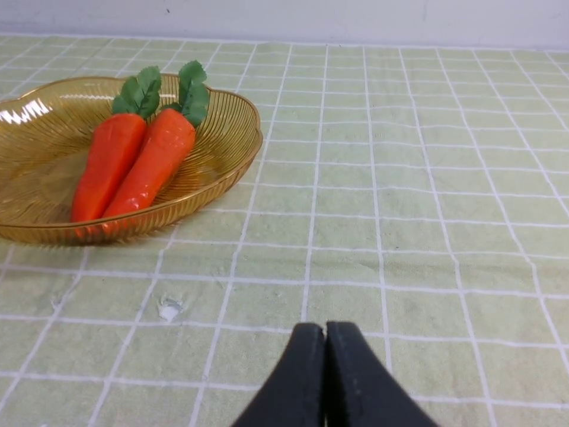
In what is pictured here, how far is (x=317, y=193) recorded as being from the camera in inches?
16.61

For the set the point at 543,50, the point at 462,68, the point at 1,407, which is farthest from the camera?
the point at 543,50

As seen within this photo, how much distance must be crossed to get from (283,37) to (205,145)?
0.326 meters

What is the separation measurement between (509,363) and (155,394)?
185 millimetres

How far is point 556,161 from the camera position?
45.9 centimetres

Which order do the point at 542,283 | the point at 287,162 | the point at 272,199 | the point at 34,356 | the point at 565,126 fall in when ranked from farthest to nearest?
1. the point at 565,126
2. the point at 287,162
3. the point at 272,199
4. the point at 542,283
5. the point at 34,356

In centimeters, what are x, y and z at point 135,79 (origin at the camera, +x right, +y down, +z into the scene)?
(-13.1, -11.7, 48.3)

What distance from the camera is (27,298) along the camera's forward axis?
12.97 inches

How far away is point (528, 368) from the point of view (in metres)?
0.278

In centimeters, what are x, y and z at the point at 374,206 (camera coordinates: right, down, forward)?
(6.8, -0.6, 40.6)

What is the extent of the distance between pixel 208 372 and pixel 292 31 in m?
0.563

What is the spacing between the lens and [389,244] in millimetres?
367

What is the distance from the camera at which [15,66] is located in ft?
2.156

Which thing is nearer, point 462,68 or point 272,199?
point 272,199

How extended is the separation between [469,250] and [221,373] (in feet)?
0.613

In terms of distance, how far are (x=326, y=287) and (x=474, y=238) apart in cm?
11.8

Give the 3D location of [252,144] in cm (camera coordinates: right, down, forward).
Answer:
(-2.5, -5.5, 43.0)

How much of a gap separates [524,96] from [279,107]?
0.266 m

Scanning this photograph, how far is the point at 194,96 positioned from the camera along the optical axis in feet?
1.548

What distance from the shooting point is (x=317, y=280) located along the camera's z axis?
13.28 inches

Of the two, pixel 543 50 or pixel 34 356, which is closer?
pixel 34 356

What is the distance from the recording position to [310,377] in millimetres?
89

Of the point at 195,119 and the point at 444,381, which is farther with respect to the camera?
the point at 195,119
